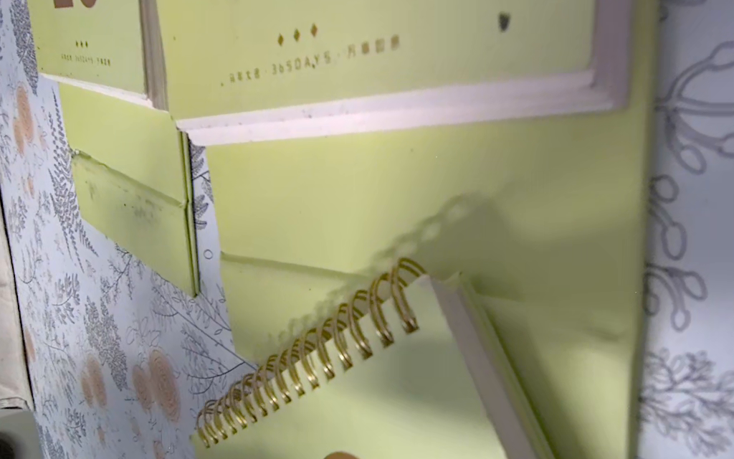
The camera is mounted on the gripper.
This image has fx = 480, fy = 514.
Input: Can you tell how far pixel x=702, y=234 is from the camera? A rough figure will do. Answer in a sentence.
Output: The depth is 0.07 metres.
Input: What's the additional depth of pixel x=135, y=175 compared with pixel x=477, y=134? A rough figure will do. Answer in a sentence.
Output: Depth difference is 0.15 metres.
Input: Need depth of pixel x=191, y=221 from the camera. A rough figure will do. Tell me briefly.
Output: Roughly 0.21 metres.
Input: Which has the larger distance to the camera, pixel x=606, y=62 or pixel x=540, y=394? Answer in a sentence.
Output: The farther one is pixel x=540, y=394.
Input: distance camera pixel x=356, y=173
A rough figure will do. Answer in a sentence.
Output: That's 0.13 metres.
